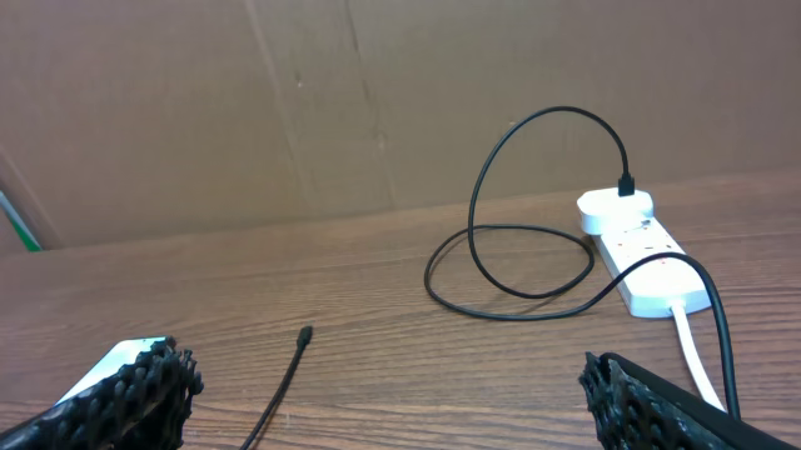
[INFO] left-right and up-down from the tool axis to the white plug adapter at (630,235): Right: 9.0 inches, down: 4.2 inches.
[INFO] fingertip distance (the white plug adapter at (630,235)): 15.1 inches.
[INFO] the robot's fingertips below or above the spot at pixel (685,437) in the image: Above.
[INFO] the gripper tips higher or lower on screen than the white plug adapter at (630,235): Lower.
